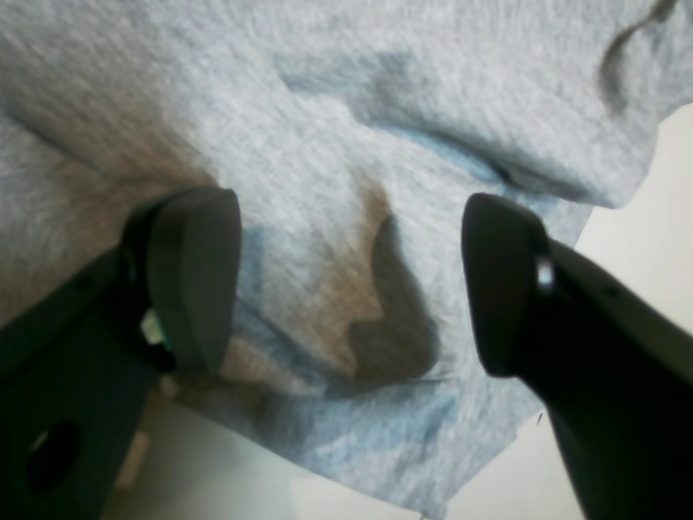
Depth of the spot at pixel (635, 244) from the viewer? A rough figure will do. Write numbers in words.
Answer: nineteen centimetres
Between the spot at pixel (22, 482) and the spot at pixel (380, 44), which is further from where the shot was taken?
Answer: the spot at pixel (380, 44)
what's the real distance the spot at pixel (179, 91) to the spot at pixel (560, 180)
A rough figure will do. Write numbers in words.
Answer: fourteen centimetres
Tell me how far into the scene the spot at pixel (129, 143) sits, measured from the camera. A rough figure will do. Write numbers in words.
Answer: fifteen centimetres
